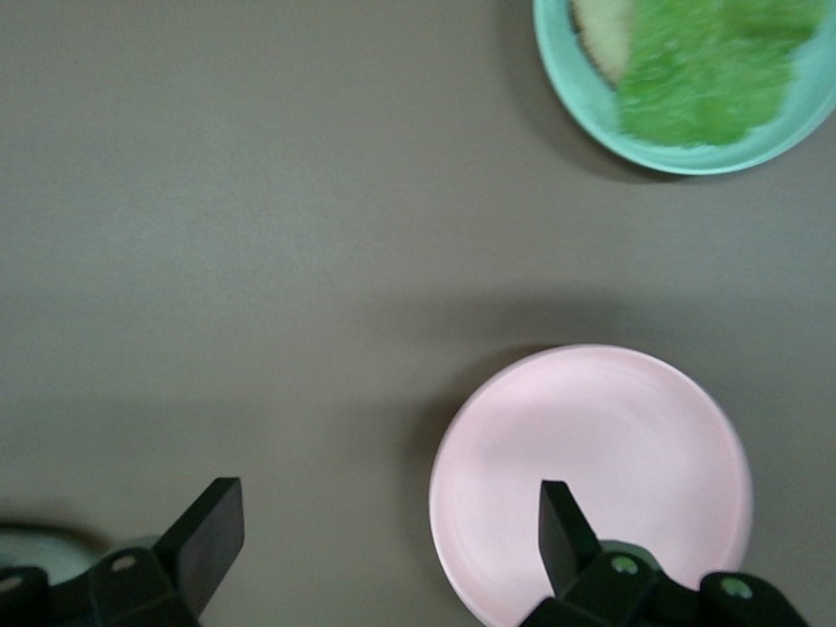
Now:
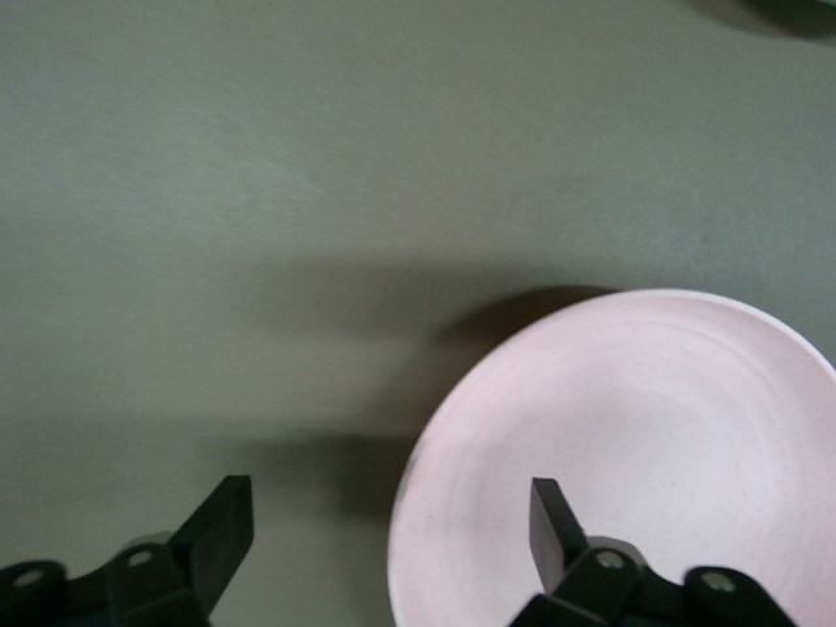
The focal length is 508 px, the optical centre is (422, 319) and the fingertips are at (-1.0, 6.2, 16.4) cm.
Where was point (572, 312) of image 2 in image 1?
[538, 357]
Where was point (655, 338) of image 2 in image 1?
[594, 373]
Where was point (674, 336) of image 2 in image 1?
[606, 372]
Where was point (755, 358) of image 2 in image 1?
[661, 387]
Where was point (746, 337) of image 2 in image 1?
[652, 373]
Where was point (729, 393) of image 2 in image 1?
[648, 409]
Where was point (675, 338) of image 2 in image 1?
[607, 374]
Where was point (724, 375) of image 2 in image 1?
[643, 397]
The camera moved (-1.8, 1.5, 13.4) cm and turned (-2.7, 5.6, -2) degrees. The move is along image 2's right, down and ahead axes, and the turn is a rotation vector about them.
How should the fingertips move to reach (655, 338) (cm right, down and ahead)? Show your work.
In image 1: (594, 373)
Lens distortion: small
Without the rotation = (594, 373) rotated by (2.7, -5.6, 2) degrees = (538, 353)
Parallax in x = 538 - 655 = -117 px
Pixels from centre = 538 - 422 = 116 px
Depth = (focal length * move right - pixels from centre * move ahead) / parallax = (508 * (-1.8) - 116 * 13.4) / (-117) = (-914.4 - 1554.4) / (-117) = -2468.8 / (-117) = 21.1 cm
Right of the camera = (x - centre x) * depth / focal length = (655 - 422) * 21.1 / 508 = 9.7 cm
Down from the camera = (y - centre y) * depth / focal length = (338 - 319) * 21.1 / 508 = 0.8 cm
From the fingertips = (right, down, depth) - fingertips = (9.7, 0.8, 21.1) - (-1.0, 6.2, 16.4) = (10.7, -5.4, 4.7) cm
Between the fingers? no
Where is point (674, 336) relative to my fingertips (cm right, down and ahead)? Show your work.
In image 1: (606, 372)
Lens distortion: small
Without the rotation = (606, 372) rotated by (2.7, -5.6, 2) degrees = (550, 352)
Parallax in x = 550 - 674 = -124 px
Pixels from centre = 550 - 422 = 128 px
Depth = (focal length * move right - pixels from centre * move ahead) / parallax = (508 * (-1.8) - 128 * 13.4) / (-124) = (-914.4 - 1715.2) / (-124) = -2629.6 / (-124) = 21.2 cm
Right of the camera = (x - centre x) * depth / focal length = (674 - 422) * 21.2 / 508 = 10.5 cm
Down from the camera = (y - centre y) * depth / focal length = (336 - 319) * 21.2 / 508 = 0.7 cm
From the fingertips = (right, down, depth) - fingertips = (10.5, 0.7, 21.2) - (-1.0, 6.2, 16.4) = (11.5, -5.5, 4.8) cm
Between the fingers? no
